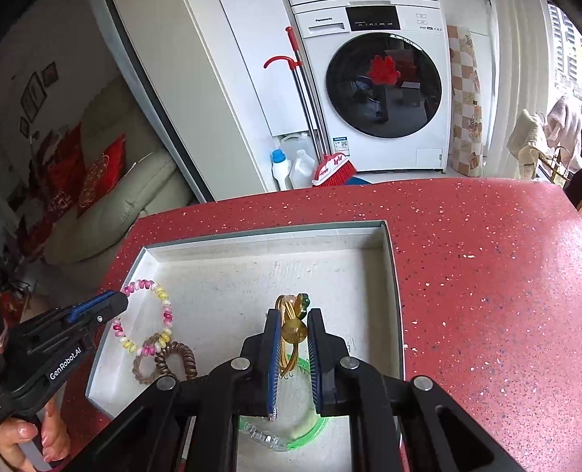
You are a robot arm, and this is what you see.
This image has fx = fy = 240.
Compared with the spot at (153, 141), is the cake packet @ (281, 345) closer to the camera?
not in view
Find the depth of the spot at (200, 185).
40.7 inches
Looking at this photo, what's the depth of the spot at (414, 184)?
10.7 inches
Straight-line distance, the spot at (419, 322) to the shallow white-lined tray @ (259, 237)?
6.5 inches
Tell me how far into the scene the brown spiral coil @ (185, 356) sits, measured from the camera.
7.4 inches
